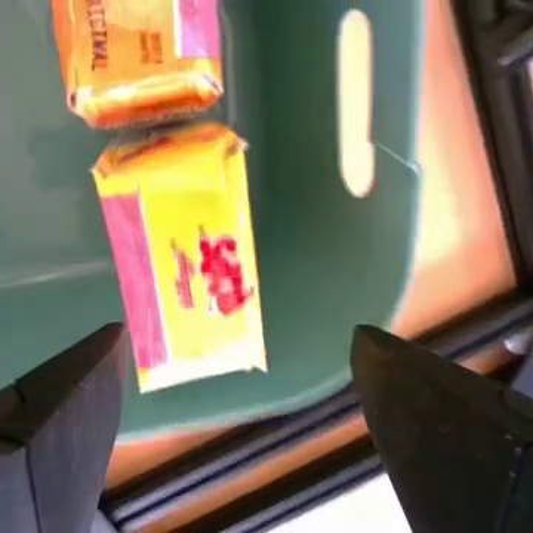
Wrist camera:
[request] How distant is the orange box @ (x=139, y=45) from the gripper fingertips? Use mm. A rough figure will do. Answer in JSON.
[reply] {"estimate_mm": 74}
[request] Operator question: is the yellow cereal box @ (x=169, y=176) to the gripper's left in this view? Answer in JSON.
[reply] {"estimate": true}
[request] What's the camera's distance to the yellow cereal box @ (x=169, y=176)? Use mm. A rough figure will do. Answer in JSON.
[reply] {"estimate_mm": 120}
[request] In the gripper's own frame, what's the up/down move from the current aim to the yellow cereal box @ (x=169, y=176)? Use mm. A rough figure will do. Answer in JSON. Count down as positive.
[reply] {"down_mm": -34}
